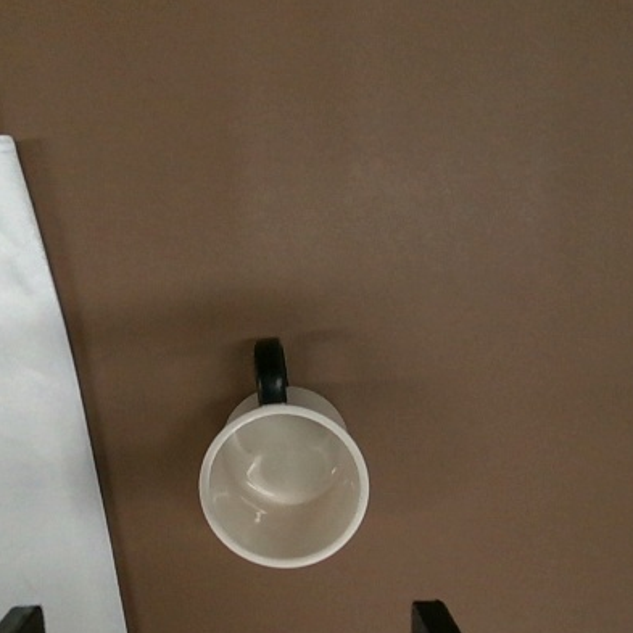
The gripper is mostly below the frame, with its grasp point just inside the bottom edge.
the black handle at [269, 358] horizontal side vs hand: right
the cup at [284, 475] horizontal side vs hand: right
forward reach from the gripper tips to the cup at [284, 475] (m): 0.263
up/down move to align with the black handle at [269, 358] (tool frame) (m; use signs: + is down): -0.052
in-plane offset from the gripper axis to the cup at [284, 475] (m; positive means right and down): [0.022, 0.033]
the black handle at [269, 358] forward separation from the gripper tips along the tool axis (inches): 8.3
